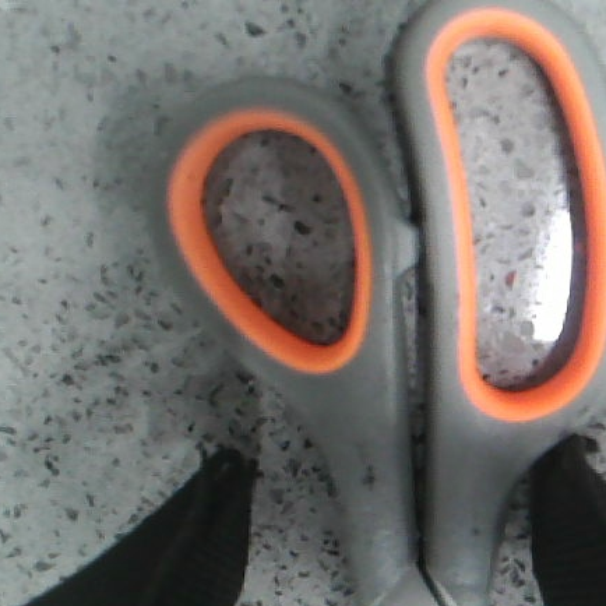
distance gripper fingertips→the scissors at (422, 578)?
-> 0.015 metres
